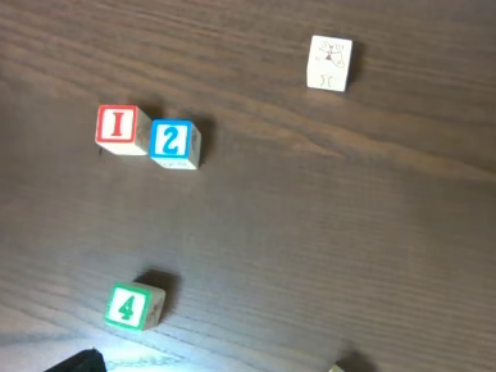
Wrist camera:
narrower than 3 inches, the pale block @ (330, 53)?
yes

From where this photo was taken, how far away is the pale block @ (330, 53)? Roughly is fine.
12 inches

